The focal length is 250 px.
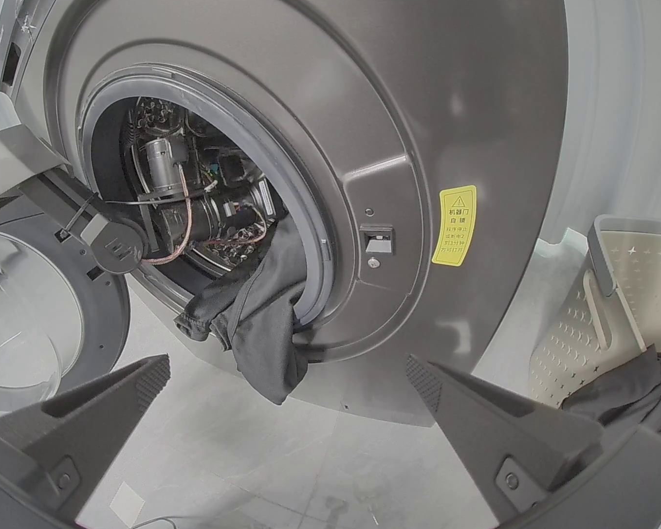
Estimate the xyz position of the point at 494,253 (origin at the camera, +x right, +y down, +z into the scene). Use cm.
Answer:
(10.1, -0.4, 14.6)

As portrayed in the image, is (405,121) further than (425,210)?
No

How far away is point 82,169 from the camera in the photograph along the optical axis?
21.2 cm

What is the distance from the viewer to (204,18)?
8.5 cm

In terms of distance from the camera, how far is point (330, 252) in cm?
18.8

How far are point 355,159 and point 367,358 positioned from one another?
230mm

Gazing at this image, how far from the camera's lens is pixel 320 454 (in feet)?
1.513

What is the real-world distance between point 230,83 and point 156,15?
71 millimetres

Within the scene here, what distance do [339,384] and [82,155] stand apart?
1.558 ft

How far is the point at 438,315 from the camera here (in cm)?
20.2

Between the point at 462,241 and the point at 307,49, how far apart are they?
0.134 meters

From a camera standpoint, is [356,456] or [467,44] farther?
[356,456]

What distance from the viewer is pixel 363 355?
28.5cm

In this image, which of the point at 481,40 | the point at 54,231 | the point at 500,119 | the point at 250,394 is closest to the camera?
the point at 481,40

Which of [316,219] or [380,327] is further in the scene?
[380,327]

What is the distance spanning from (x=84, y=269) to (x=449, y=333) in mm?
475

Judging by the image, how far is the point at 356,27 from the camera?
0.081 metres

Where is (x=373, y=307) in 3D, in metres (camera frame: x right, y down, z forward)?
(0.038, 0.038, 0.226)

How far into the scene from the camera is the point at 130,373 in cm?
6.7

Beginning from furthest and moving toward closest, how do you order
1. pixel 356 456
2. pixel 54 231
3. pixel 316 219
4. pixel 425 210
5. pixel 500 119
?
pixel 356 456, pixel 54 231, pixel 316 219, pixel 425 210, pixel 500 119

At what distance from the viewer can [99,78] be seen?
4.67 inches

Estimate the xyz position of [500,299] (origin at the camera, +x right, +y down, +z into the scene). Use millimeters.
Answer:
(124, 28, 172)

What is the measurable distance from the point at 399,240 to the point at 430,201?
0.037 metres
